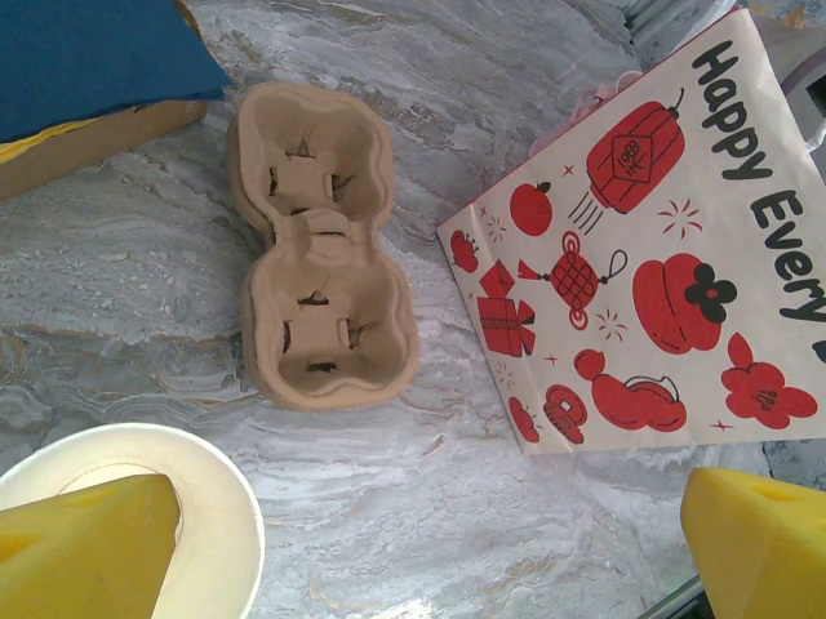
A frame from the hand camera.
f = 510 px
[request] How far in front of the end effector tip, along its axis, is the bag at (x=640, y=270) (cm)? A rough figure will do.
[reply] Close to 21 centimetres.
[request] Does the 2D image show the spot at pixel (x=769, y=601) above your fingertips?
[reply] No.
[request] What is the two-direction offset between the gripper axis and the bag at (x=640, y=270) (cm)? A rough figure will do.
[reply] It's 12 centimetres to the right and 3 centimetres down in the gripper's frame.
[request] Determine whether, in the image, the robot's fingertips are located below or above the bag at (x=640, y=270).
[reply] The robot's fingertips appear below the bag at (x=640, y=270) in the image.
